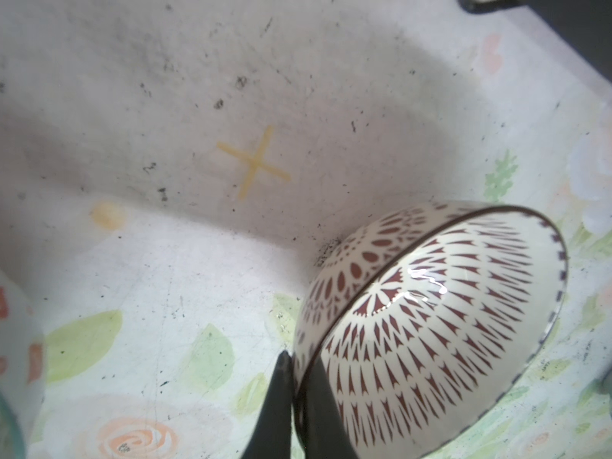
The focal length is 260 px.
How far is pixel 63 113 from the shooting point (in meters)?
0.086

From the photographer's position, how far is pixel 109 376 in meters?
0.134

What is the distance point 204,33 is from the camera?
0.088 m

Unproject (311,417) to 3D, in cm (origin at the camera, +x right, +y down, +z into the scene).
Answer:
(0.1, 4.5, 6.8)

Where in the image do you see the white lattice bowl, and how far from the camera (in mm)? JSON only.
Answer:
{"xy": [438, 330], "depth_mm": 137}

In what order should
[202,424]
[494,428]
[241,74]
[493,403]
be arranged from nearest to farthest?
[241,74]
[493,403]
[202,424]
[494,428]

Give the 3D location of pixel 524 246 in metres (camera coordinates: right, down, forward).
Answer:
(0.083, 0.006, 0.100)

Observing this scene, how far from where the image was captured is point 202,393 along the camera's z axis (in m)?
0.156

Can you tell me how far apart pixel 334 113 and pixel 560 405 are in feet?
1.366

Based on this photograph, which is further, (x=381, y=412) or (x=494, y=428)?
(x=494, y=428)

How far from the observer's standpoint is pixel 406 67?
0.112m

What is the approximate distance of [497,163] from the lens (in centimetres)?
14.6

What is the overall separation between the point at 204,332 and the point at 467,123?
17.0cm

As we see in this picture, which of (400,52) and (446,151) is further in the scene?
(446,151)

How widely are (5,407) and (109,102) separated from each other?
8.7 centimetres

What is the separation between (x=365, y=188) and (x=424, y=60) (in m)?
0.058

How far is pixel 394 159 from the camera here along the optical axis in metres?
0.128

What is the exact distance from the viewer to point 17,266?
0.332 feet
